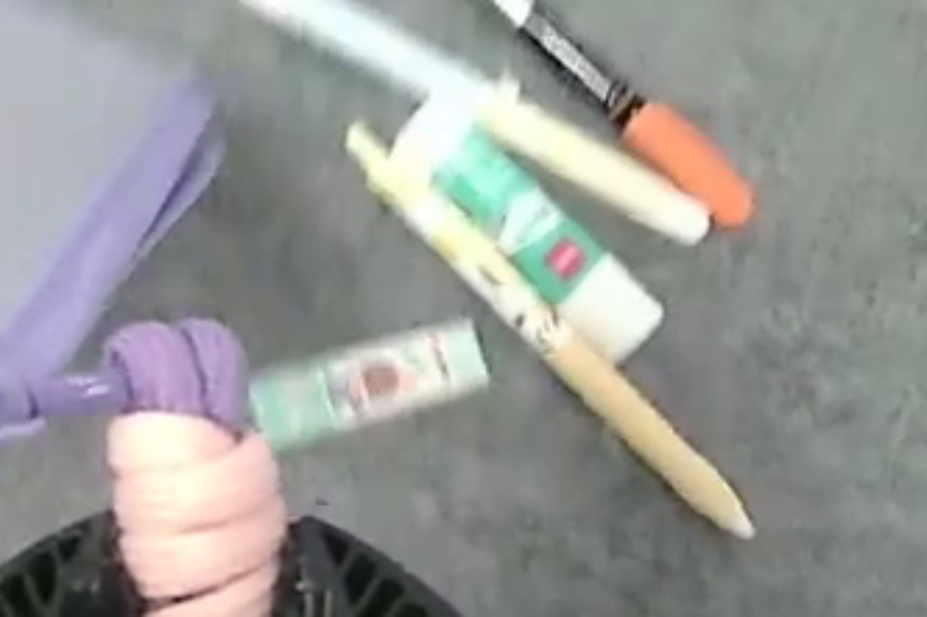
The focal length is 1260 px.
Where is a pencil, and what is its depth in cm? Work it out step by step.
Location: (442, 224)
Opposite edges: (349, 130), (749, 536)
Size in pixels = √((749 − 349)² + (536 − 130)²) = 570 px
Physical size ≈ 14.4 cm
Distance from the camera = focal length × physical size / size in pixels = 1260 × 14.4 / 570 = 31.8 cm
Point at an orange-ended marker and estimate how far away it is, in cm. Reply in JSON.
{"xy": [651, 127], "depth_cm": 33.3}
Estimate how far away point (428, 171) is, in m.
0.32
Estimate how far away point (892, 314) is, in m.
0.34
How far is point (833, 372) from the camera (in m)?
0.33
